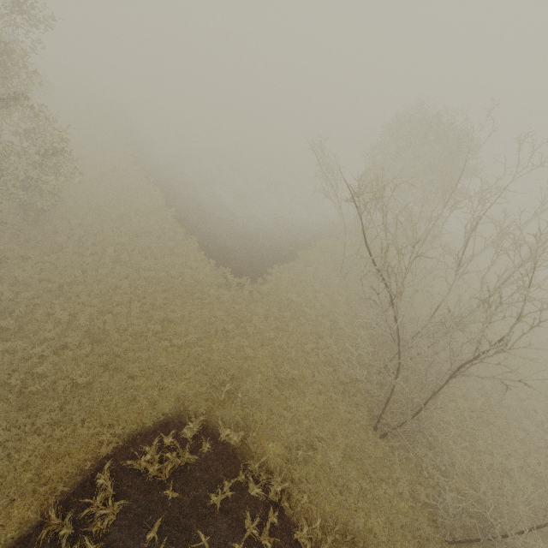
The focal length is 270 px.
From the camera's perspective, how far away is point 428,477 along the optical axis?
12.5m

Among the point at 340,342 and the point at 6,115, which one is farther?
the point at 340,342

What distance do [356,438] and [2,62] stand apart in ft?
71.6

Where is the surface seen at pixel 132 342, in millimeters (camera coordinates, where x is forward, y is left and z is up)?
(14250, 7370, -3540)

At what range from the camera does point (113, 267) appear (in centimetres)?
1744

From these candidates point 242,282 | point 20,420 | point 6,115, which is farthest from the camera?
point 242,282

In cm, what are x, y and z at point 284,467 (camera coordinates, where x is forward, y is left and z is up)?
(1174, -46, -827)

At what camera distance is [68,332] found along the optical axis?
44.8ft

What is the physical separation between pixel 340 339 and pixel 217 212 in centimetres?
1557

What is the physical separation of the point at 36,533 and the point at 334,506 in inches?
413

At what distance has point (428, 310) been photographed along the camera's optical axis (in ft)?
68.4

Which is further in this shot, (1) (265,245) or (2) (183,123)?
(2) (183,123)

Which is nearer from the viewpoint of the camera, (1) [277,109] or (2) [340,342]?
(2) [340,342]

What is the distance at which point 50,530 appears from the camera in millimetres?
8438

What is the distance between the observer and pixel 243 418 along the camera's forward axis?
41.5 feet

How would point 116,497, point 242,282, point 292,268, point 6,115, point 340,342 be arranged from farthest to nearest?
point 292,268 → point 242,282 → point 340,342 → point 6,115 → point 116,497

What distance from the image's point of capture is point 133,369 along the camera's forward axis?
1298cm

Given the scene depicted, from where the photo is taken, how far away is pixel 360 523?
34.6 ft

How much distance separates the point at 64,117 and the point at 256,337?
35.0 m

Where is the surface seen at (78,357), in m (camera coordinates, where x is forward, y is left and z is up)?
(12.73, 9.09, -3.88)

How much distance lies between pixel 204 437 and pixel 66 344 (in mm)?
8176
